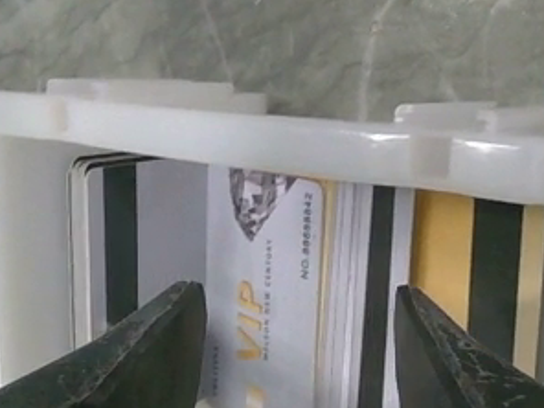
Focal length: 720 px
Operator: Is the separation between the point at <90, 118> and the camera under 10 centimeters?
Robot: nope
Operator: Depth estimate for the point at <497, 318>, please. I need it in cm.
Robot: 17.9 centimeters
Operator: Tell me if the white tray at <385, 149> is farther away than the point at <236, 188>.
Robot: nope
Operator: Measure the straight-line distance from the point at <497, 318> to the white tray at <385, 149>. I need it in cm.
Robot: 8.1 centimeters
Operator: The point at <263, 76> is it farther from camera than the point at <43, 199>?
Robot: yep
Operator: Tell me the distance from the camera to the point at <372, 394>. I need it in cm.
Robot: 19.9 centimeters
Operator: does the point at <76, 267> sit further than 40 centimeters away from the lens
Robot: nope
